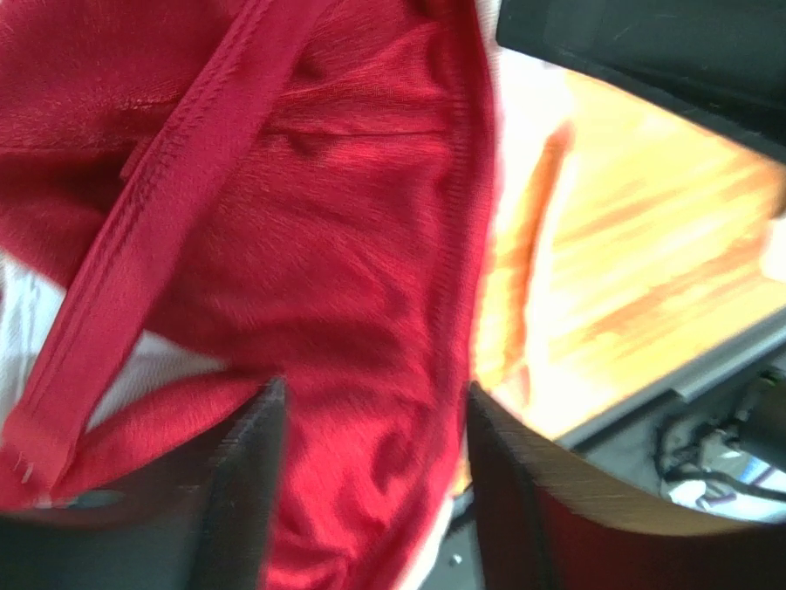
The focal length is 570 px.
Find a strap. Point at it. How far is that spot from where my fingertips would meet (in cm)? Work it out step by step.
Where the fingertips would meet: pixel (373, 392), depth: about 14.9 cm
Strap: pixel (211, 129), depth: about 15.4 cm
Ahead = object depth - fingertip depth = 15.4 - 14.9 = 0.5 cm
Right of the fingertips: about -4.4 cm
Down from the fingertips: about -7.1 cm
Straight-line distance = sqrt(ahead^2 + right^2 + down^2) = sqrt(0.5^2 + (-4.4)^2 + (-7.1)^2) = 8.4 cm
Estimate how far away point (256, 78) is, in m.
0.157
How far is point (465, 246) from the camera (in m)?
0.202
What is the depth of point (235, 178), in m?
0.171
